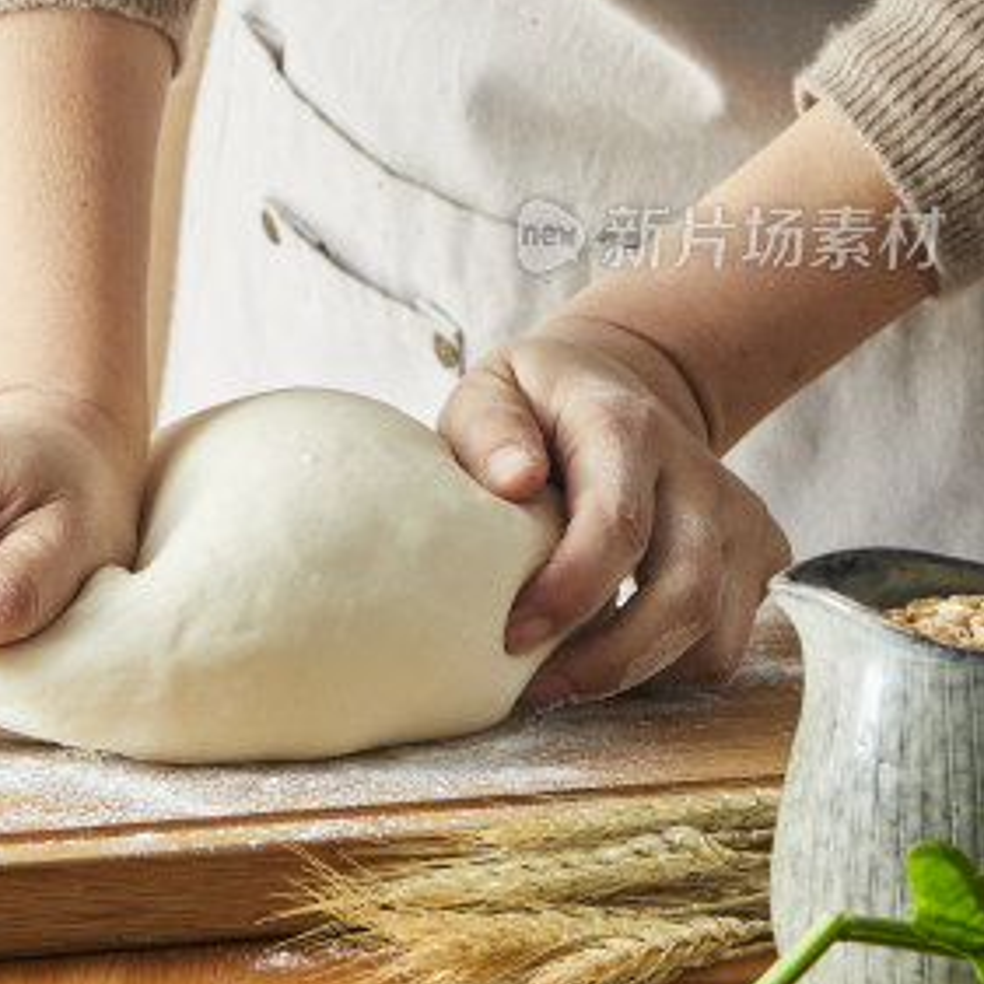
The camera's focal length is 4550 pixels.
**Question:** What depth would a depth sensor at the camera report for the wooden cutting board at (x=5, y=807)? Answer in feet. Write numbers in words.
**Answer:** four feet

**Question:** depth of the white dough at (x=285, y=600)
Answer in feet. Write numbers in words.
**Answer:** four feet

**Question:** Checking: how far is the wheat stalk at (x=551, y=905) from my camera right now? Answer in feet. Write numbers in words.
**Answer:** four feet

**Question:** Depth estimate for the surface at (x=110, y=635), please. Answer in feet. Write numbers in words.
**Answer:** four feet

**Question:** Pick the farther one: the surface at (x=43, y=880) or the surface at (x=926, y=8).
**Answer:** the surface at (x=926, y=8)

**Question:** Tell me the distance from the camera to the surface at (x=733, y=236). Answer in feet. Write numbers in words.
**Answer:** five feet

